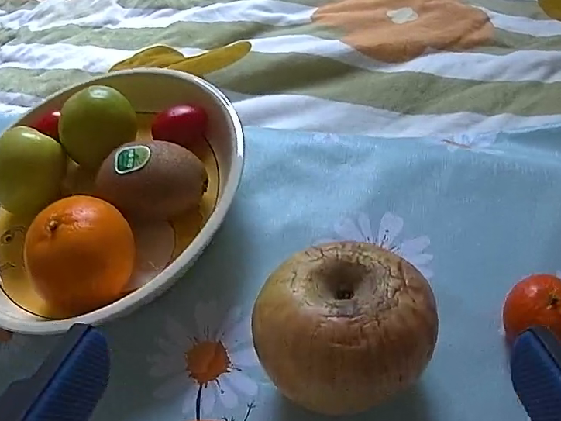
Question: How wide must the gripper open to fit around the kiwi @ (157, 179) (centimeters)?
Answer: The span of the kiwi @ (157, 179) from edge to edge is 4.2 cm.

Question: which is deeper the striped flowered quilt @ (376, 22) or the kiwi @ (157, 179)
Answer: Comparing how far the striped flowered quilt and the kiwi @ (157, 179) are from the camera, the farther is the striped flowered quilt.

